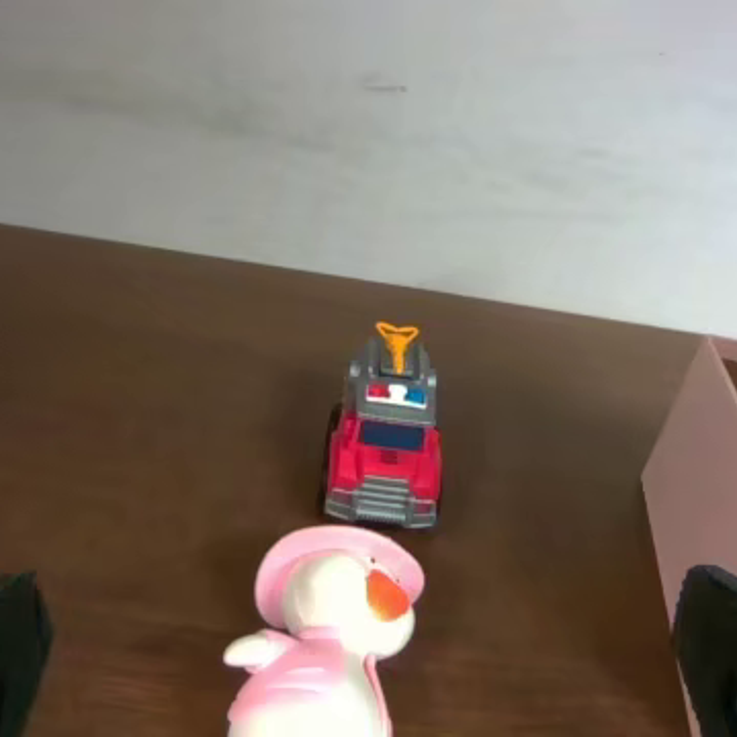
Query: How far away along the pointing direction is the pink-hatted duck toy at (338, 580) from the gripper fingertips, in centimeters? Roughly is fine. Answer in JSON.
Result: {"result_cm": 11}
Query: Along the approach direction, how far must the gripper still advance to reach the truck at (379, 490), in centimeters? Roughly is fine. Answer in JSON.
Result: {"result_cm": 19}
